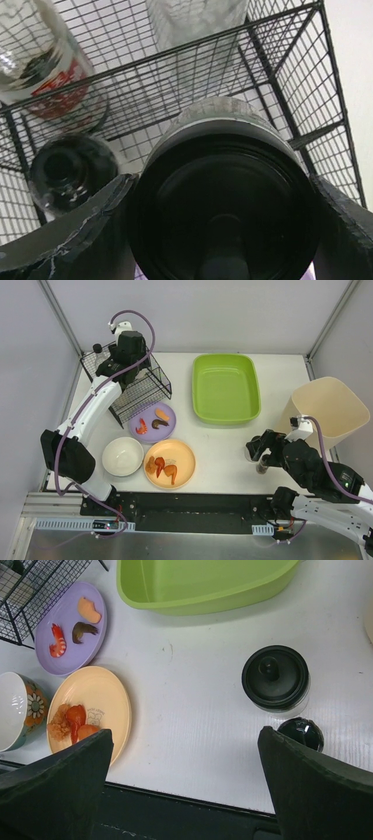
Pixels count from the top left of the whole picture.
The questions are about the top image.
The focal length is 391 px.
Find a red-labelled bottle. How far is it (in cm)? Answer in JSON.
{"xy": [17, 52], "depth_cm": 20.7}
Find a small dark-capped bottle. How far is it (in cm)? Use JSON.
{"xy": [71, 173], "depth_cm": 23.1}
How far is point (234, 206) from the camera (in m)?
0.116
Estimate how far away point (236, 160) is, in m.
0.114
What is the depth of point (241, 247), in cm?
9.7
